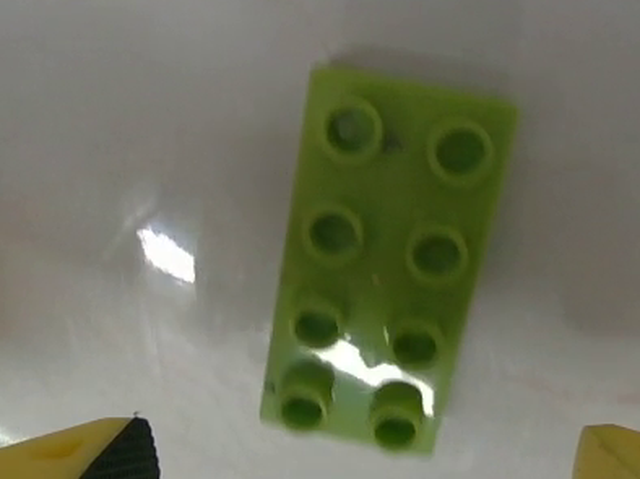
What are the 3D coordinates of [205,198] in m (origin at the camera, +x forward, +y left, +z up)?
(0.114, 0.020, 0.007)

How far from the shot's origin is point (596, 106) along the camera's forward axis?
99mm

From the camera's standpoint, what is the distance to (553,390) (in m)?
0.116

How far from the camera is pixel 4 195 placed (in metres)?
0.120

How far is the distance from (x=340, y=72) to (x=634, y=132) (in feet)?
0.157

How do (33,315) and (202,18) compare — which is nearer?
(202,18)

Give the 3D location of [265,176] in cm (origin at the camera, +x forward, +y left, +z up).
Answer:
(11.1, 0.9, 1.1)

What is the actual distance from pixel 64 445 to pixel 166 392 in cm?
4.5

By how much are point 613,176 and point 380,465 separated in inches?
2.77

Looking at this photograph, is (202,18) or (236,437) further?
(236,437)

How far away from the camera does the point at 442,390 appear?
0.109 m

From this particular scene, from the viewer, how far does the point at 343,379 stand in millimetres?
110

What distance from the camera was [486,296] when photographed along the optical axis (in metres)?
0.112

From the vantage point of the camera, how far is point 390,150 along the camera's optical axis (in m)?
0.097

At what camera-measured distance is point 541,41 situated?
9.7cm

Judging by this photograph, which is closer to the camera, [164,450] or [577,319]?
[577,319]

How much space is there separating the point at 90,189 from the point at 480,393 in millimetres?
81

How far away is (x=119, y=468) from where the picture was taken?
8.5 cm

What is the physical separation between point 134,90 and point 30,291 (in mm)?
46

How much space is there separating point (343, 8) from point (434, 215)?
36 millimetres

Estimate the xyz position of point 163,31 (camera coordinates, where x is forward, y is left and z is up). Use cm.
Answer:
(10.5, 2.6, 3.4)
